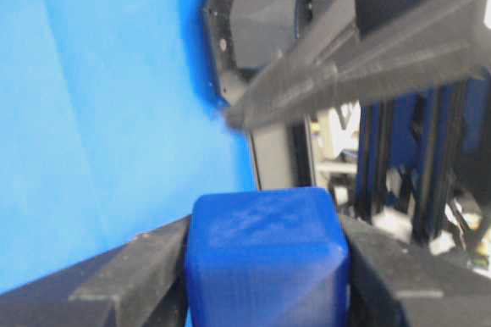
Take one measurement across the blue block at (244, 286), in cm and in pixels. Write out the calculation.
Physical span ≈ 3.7 cm
Opposite edges: (186, 290), (349, 279)
Apparent span = √((349 − 186)² + (290 − 279)²) = 163 px
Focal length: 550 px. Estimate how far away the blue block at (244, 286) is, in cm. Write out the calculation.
Depth = focal length × physical span / apparent span = 550 × 3.7 / 163 = 12.5 cm
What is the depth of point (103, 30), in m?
0.416
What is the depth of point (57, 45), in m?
0.380
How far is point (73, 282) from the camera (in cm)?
9.9
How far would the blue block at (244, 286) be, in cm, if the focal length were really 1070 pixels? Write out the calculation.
Depth = focal length × physical span / apparent span = 1070 × 3.7 / 163 = 24.3 cm
